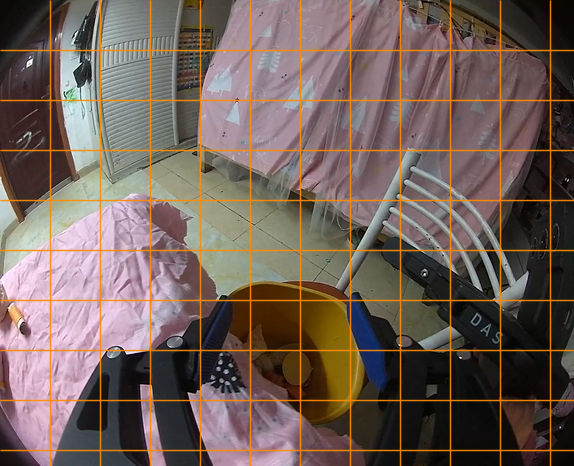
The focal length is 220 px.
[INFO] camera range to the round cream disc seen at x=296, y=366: 41 cm
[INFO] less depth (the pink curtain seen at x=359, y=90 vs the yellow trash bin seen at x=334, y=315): The yellow trash bin
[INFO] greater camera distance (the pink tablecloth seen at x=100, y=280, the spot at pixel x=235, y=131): The spot at pixel x=235, y=131
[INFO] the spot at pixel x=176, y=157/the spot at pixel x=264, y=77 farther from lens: The spot at pixel x=176, y=157
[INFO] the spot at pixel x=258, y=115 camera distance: 115 cm
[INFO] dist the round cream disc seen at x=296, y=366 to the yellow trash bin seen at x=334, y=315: 16 cm
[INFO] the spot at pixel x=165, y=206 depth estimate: 34 cm
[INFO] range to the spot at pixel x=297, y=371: 40 cm
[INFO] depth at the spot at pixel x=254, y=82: 105 cm
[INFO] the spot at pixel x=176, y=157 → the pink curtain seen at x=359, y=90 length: 171 cm
